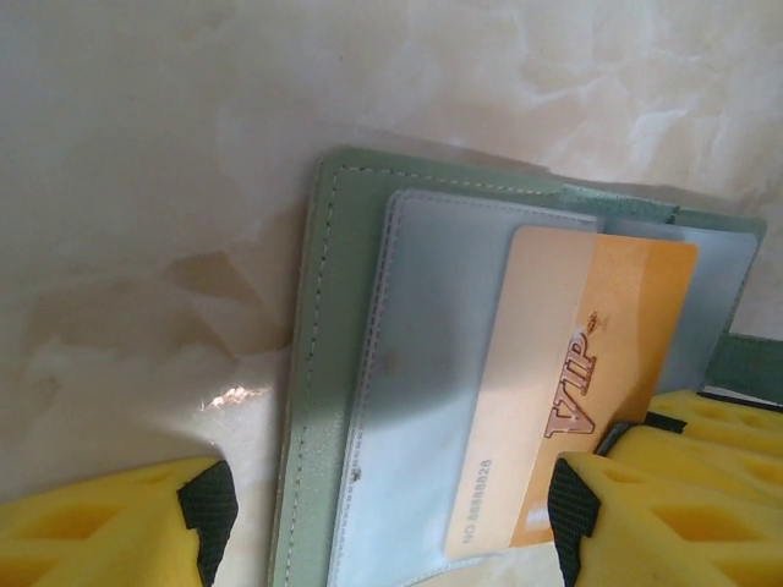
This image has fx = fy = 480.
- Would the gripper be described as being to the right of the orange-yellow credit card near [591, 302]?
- no
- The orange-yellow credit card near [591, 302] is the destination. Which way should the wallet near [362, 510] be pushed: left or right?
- right
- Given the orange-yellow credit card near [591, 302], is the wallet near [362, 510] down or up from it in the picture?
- down
